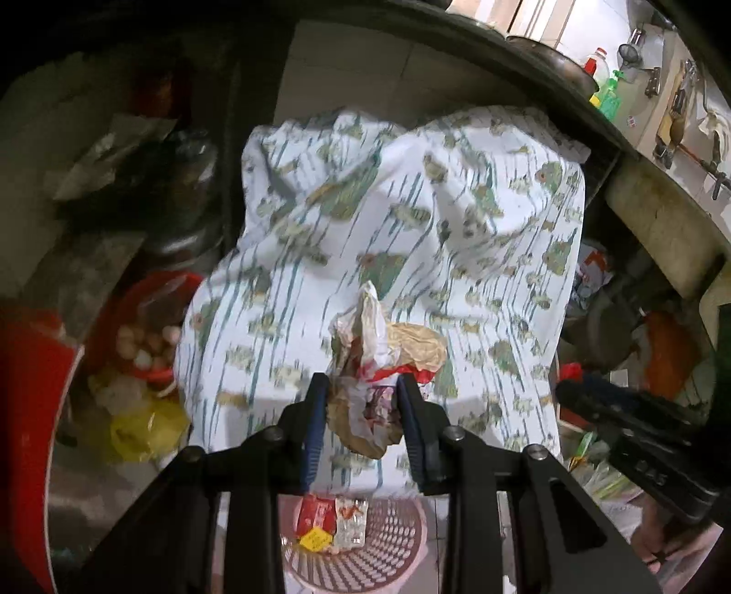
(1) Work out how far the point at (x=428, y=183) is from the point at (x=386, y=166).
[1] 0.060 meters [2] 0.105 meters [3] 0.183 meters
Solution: 1
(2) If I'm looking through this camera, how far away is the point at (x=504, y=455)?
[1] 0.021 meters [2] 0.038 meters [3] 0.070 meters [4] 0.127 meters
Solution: 3
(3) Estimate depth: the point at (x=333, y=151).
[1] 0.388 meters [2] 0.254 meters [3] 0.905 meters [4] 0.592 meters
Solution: 1
